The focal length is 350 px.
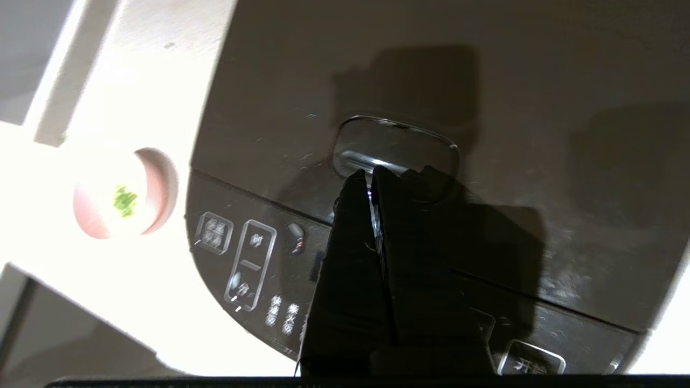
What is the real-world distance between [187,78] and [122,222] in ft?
0.69

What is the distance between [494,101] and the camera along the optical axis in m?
0.15

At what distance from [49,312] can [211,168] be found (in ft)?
2.13

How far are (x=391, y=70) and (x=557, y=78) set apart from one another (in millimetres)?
72

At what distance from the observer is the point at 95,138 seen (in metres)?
0.50

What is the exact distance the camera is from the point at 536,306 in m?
0.14

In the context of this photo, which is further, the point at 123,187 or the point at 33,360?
the point at 33,360

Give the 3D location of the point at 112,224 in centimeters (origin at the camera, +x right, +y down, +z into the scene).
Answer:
(-30.9, 3.9, 46.2)

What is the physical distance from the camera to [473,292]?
14.9cm

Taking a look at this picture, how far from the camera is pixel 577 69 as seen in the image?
0.14 m

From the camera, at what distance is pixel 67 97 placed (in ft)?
1.66

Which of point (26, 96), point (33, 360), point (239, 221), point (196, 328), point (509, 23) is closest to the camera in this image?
point (509, 23)

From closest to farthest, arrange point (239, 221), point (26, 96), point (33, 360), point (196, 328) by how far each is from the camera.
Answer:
1. point (239, 221)
2. point (196, 328)
3. point (26, 96)
4. point (33, 360)

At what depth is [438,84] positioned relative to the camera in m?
0.16

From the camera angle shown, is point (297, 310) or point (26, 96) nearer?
point (297, 310)

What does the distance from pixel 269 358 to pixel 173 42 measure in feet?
1.43

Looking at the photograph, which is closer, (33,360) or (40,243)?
(40,243)

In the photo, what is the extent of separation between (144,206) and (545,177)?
43.8cm

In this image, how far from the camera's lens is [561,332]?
13.8 centimetres

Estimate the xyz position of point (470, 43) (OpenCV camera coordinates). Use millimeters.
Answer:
(58, -70, 158)

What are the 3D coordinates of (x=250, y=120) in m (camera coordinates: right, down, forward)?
(-0.051, -0.042, 0.192)

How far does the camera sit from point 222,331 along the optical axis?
1.285 ft

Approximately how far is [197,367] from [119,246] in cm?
19.7
